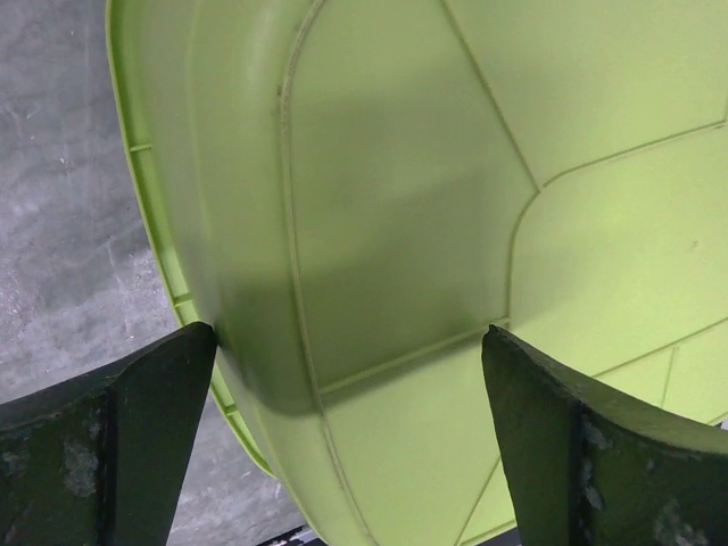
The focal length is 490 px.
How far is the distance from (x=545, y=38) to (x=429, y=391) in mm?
101

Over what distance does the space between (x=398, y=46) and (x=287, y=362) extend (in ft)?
0.256

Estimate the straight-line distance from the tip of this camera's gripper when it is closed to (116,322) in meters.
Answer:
0.098

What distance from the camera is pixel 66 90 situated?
15.2cm

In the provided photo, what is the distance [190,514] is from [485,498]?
0.486 ft

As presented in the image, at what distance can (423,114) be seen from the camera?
0.112 metres

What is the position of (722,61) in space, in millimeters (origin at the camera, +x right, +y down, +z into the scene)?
(110, -64, 148)

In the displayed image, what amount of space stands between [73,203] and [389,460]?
135 millimetres

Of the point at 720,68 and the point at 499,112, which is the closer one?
the point at 499,112

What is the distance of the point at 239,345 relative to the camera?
12.4cm

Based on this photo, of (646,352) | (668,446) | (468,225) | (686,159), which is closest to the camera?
(668,446)

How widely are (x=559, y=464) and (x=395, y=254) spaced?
2.36 inches

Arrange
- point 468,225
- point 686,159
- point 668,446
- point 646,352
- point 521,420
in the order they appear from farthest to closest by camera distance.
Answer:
point 646,352
point 686,159
point 468,225
point 521,420
point 668,446

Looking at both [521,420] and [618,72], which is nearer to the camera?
[521,420]

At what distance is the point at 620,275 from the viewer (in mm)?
168

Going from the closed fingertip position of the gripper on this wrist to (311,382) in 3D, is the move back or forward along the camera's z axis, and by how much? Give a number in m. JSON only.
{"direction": "back", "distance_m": 0.021}

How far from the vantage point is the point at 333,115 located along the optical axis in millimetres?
103

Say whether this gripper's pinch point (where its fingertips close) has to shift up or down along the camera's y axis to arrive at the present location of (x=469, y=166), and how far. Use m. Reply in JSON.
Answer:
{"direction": "up", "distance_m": 0.045}

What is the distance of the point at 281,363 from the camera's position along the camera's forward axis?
0.406 ft

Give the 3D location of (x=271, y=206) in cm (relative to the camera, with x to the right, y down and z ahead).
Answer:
(-2.0, -1.4, 10.5)

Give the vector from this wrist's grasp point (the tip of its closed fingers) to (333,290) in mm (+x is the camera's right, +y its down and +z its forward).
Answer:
(-2, -14, -29)

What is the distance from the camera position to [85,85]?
0.153 metres

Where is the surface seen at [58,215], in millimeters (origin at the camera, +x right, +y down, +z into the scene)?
(-104, -19, 166)

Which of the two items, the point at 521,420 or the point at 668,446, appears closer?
the point at 668,446

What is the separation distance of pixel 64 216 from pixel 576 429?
0.551 ft

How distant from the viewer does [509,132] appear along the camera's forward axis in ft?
0.411

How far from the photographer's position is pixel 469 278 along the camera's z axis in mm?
139
